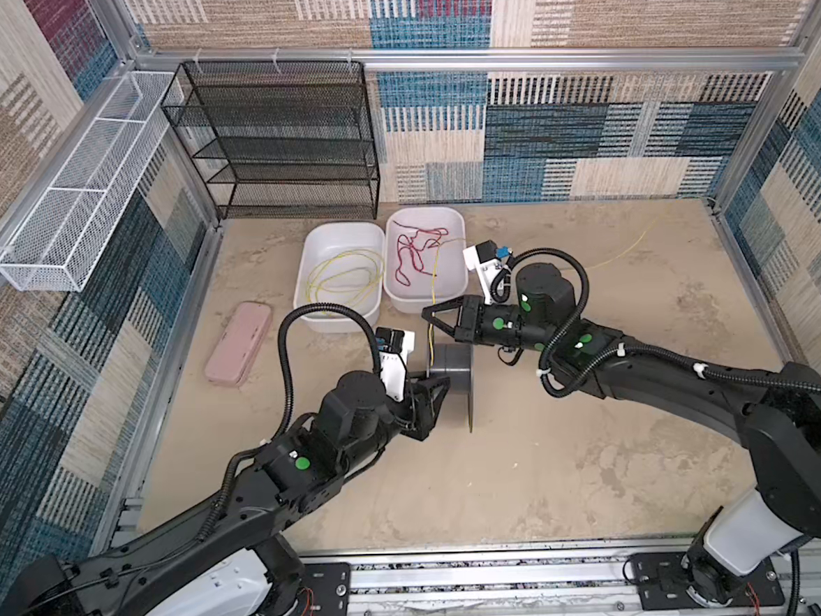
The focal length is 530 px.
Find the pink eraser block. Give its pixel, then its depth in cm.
(232, 360), 95.4 cm
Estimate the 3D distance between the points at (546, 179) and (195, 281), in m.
0.825
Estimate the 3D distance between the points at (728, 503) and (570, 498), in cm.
24.6
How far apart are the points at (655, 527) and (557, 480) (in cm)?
15.7
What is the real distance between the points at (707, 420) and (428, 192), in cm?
84.9
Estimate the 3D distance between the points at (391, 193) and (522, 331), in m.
0.646
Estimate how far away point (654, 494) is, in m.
0.831
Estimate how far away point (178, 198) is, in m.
1.131
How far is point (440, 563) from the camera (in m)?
0.776
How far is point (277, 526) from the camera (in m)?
0.548
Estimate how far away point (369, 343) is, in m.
0.648
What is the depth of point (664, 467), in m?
0.857
